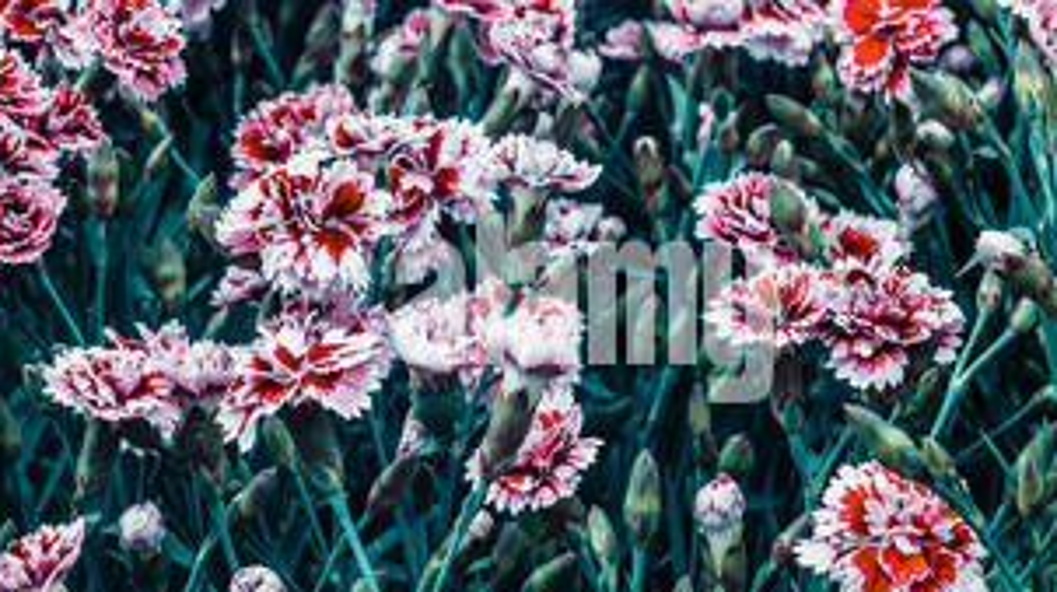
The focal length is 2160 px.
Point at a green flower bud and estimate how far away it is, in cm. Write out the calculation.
Location: (642, 499)
Edges: (642, 544), (645, 453)
Apparent span = √((645 - 642)² + (544 - 453)²) = 91 px
Physical span ≈ 2.2 cm
Depth = focal length · physical span / apparent span = 2160 · 2.2 / 91 = 52.2 cm
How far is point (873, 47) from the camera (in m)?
0.567
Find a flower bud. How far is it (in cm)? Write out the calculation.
Location: (505, 429)
Edges: (484, 478), (523, 387)
Apparent span = √((523 - 484)² + (478 - 387)²) = 99 px
Physical span ≈ 2.3 cm
Depth = focal length · physical span / apparent span = 2160 · 2.3 / 99 = 50.2 cm
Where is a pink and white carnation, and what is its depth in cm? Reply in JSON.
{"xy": [894, 548], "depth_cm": 49.7}
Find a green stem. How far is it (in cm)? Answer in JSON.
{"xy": [362, 558], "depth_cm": 48.6}
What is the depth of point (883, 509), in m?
0.499
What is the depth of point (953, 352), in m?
0.540
